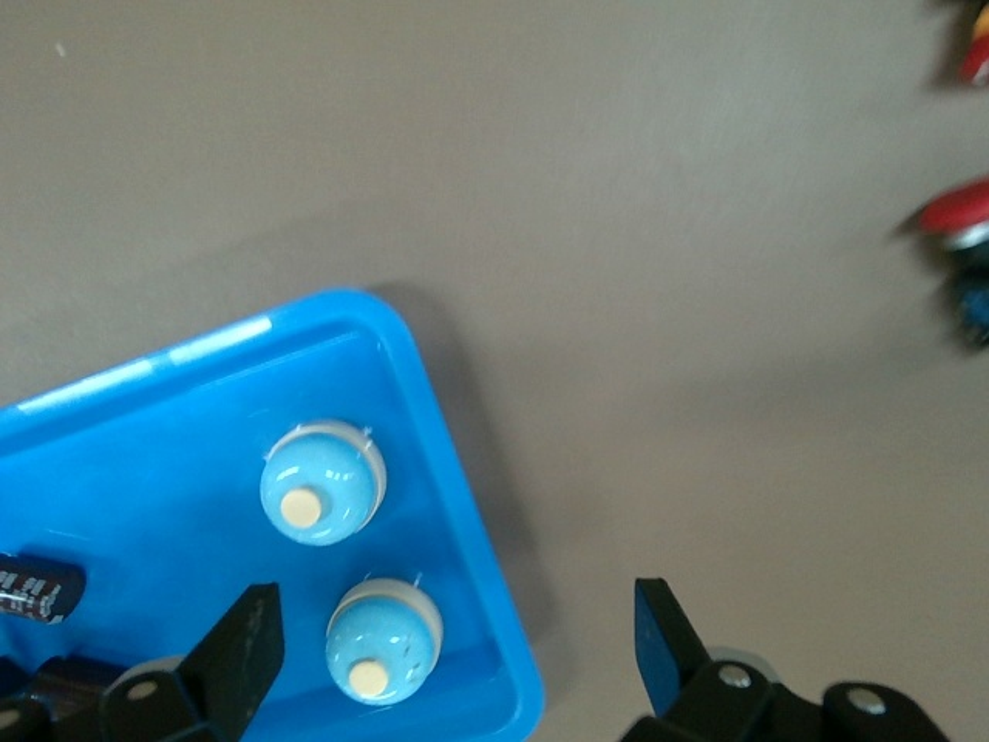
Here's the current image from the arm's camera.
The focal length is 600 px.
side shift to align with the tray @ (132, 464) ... 19 cm left.
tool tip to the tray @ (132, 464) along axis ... 17 cm.
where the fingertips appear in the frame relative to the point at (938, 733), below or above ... Above.
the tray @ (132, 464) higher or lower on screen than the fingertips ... Higher.
